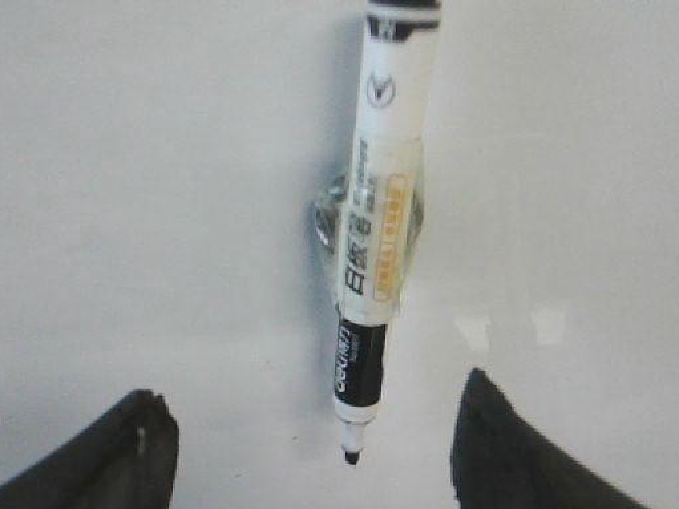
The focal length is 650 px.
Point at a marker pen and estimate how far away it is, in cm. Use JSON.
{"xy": [400, 27], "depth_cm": 13.9}
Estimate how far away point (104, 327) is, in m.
0.198
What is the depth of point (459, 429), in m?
0.121
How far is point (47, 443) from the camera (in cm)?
22.2
